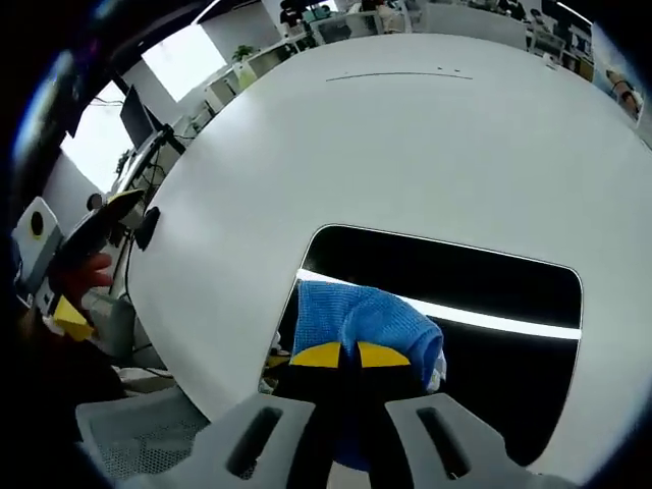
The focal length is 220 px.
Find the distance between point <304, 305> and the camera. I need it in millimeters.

Approximately 124 mm

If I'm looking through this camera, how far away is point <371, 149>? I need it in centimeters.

Approximately 21.1 cm

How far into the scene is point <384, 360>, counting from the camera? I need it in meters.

Approximately 0.087 m

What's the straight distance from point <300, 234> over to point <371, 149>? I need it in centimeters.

Approximately 11.9 cm

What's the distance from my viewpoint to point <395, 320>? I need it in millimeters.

Approximately 108 mm

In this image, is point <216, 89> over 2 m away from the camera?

Yes

